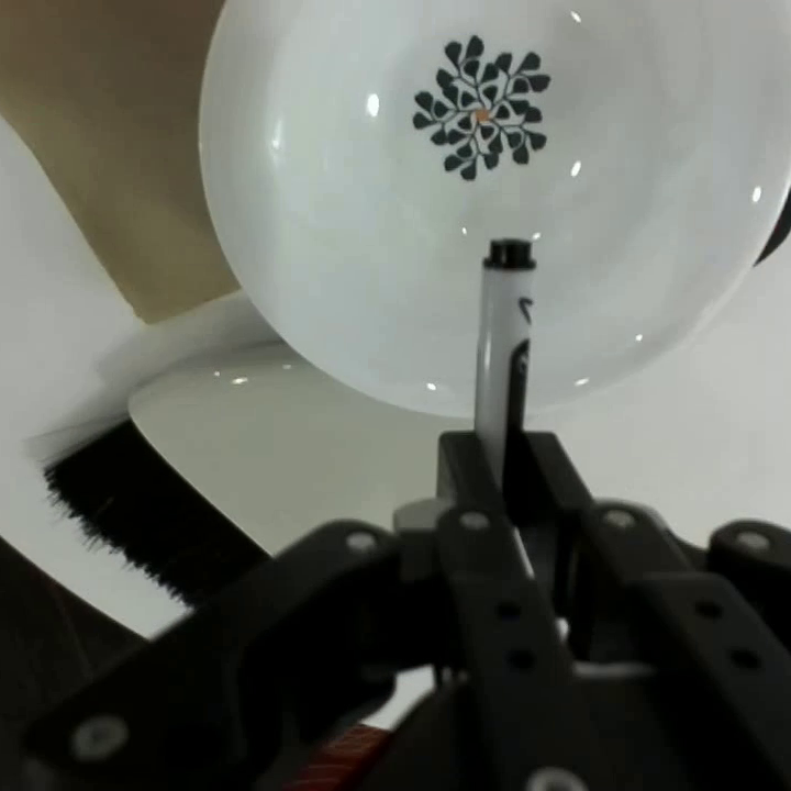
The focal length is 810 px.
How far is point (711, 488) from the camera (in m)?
0.330
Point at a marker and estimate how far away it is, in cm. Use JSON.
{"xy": [507, 270], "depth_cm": 16.6}
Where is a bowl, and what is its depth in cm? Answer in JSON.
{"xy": [429, 127], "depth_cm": 24.8}
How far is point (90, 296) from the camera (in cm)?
29.2
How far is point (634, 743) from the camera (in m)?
0.085
